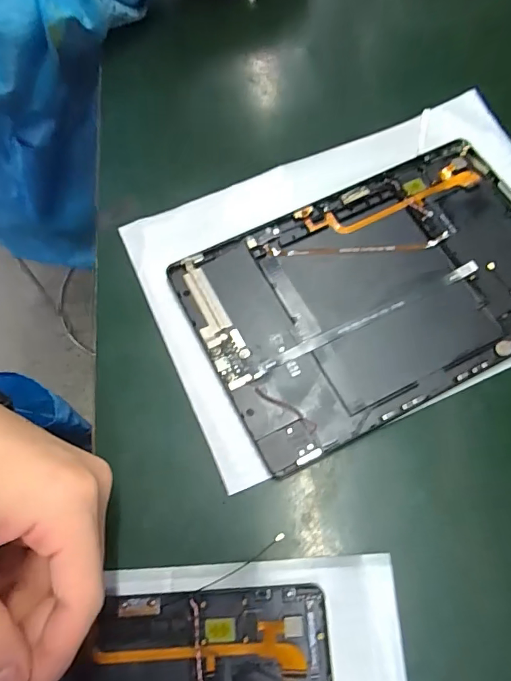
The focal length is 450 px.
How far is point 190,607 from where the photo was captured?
21.6 cm

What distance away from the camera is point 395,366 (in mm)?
273

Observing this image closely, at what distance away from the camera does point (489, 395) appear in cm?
26.5

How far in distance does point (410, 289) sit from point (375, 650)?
0.210 meters

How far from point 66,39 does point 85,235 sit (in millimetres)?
317

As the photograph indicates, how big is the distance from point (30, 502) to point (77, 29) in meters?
0.369

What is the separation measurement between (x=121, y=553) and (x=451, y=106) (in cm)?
38.6

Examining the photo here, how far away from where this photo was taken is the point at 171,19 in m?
0.433

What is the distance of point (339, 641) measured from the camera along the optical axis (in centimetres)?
20.5

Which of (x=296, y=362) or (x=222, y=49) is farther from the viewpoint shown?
(x=222, y=49)

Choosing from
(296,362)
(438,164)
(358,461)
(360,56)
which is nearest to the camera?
(358,461)

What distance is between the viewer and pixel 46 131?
0.545 meters

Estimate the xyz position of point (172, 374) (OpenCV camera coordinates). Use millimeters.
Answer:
(-50, 22, 278)

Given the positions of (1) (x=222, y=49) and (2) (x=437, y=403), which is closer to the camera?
(2) (x=437, y=403)

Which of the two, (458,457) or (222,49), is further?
(222,49)

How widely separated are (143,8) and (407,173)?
0.265 meters

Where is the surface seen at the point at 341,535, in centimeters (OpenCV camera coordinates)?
(4.7, 10.7, 23.5)

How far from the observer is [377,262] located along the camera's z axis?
12.12 inches

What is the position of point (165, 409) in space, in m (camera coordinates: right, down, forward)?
(-0.053, 0.042, 0.270)

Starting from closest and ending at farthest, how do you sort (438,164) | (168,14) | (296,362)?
1. (296,362)
2. (438,164)
3. (168,14)

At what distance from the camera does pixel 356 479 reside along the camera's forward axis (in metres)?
0.248

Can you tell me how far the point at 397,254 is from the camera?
311 mm

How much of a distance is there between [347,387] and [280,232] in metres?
0.118
